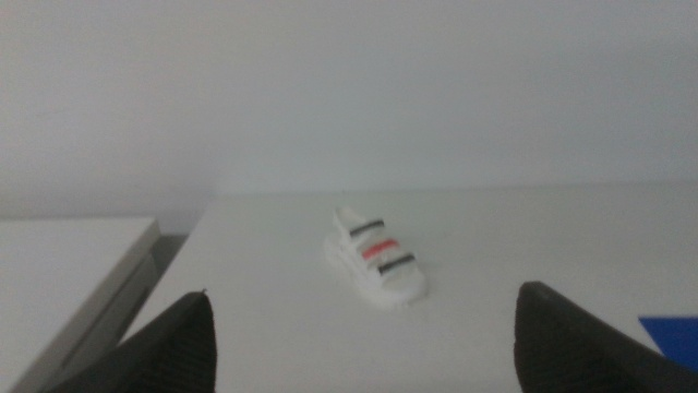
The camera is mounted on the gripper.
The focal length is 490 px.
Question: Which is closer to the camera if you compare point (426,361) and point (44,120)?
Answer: point (426,361)

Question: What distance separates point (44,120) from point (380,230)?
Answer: 451 millimetres

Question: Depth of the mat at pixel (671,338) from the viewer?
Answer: 375 millimetres

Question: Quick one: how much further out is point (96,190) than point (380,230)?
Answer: 181 millimetres

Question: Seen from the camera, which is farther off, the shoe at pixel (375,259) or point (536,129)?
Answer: point (536,129)

